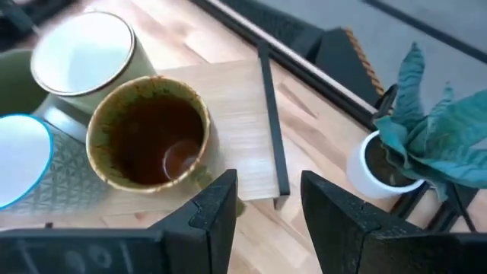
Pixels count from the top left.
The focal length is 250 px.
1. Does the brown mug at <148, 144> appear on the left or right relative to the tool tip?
left
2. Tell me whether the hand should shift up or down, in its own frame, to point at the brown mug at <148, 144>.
down
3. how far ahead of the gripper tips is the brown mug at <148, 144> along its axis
about 14.8 centimeters
